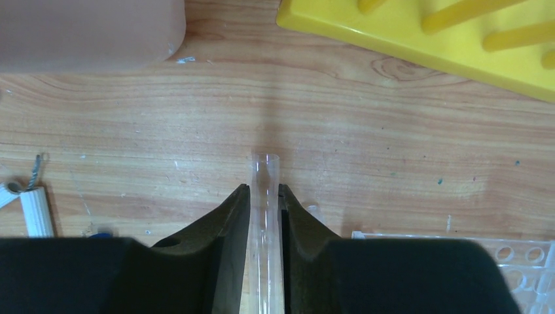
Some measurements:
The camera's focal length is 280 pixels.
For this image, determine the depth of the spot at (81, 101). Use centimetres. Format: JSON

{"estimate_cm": 15.0}

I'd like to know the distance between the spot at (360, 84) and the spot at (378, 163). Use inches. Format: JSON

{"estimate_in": 1.8}

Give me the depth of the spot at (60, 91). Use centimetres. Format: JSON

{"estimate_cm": 14.9}

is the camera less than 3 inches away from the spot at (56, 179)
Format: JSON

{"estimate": false}

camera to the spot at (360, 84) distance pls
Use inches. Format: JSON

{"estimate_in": 6.0}

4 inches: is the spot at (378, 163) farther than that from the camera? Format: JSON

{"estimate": true}

